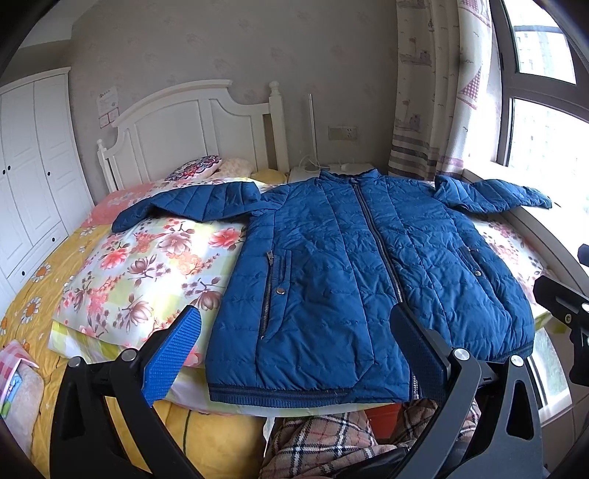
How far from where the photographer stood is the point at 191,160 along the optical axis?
4.287 ft

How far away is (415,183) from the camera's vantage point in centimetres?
60.3

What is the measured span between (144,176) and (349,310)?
170.1cm

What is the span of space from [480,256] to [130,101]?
6.496 feet

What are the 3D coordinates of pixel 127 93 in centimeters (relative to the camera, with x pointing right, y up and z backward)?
(-119.9, 106.5, -101.1)

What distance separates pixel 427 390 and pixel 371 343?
185mm

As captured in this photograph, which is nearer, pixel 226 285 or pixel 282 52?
pixel 226 285

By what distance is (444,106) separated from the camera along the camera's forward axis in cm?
64.7

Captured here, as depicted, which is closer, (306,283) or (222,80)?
(306,283)

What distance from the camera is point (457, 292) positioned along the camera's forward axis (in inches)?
10.55

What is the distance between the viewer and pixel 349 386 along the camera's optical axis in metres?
0.207

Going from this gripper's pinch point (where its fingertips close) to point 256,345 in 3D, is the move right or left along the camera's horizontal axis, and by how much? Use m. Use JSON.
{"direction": "left", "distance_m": 0.047}

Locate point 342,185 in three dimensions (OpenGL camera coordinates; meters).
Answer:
(0.133, 0.167, -0.633)

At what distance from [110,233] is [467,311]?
780 mm

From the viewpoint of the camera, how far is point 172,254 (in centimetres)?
40.1

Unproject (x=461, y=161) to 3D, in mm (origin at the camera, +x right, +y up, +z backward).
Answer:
(596, 295, -618)

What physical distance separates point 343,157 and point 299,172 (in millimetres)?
305

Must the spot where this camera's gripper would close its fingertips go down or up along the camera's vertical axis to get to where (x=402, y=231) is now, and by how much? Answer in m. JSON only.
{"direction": "up", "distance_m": 0.058}

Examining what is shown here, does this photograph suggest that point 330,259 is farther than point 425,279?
Yes

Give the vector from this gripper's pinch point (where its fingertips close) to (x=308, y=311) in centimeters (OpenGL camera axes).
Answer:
(1.7, -5.3, -15.6)

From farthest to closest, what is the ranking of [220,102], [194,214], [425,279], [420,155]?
[220,102] > [420,155] > [194,214] > [425,279]

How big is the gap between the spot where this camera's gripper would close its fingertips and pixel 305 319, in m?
0.159

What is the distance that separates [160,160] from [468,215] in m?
1.688

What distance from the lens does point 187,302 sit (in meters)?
0.337

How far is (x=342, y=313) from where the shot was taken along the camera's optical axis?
0.273 meters

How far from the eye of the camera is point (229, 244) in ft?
1.527

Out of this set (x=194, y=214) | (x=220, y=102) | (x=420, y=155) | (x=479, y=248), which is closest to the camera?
(x=479, y=248)
